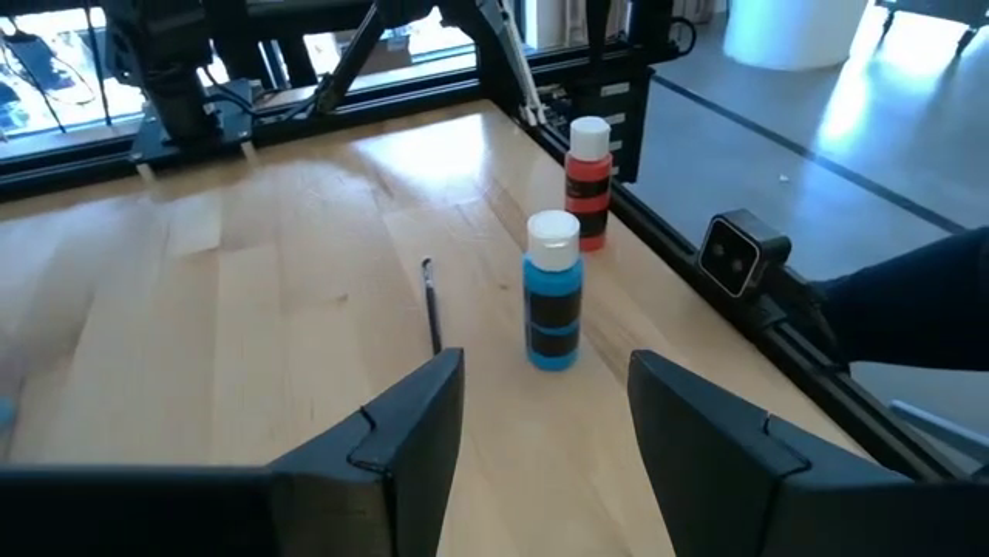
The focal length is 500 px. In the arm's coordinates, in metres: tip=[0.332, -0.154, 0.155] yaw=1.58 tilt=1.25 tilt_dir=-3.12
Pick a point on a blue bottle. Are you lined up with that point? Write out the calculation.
Blue bottle: pixel (552, 294)
Spot straight below the gripper: below the image
Offset right in the image ≈ 0.014 m
Offset up in the image ≈ 0.136 m
Image right, in the arm's axes = (cos(yaw), sin(yaw)) = (cos(1.58), sin(1.58)) = (-0.009, 1.000)
Image up, in the arm's axes = (-sin(yaw), cos(yaw)) = (-1.000, -0.009)
Move = offset right × image right + offset up × image up = 0.014 × (-0.009, 1.000) + 0.136 × (-1.000, -0.009) = (-0.136, 0.013) m
Target = tip + move = (0.332, -0.154) + (-0.136, 0.013) = (0.196, -0.141) m
Distance to move = √((-0.136)² + 0.013²) = 0.137 m
Lined up (within 0.02 m)? 0.137 ≥ 0.02, so no
